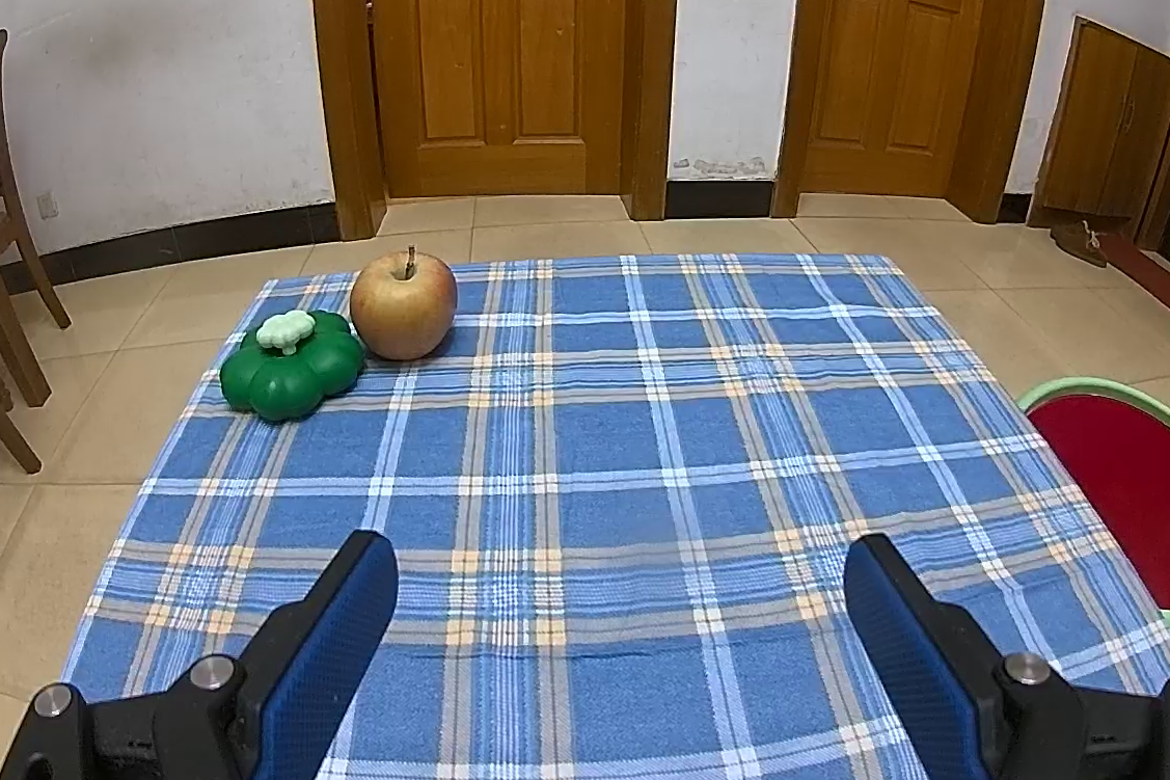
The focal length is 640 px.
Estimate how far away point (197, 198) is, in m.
1.575
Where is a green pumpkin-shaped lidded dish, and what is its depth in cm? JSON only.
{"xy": [292, 366], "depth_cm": 33.9}
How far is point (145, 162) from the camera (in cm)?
145.3
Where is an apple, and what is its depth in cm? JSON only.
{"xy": [403, 305], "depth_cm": 36.1}
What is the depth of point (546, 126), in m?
1.906
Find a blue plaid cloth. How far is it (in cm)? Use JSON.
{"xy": [614, 490], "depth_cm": 31.0}
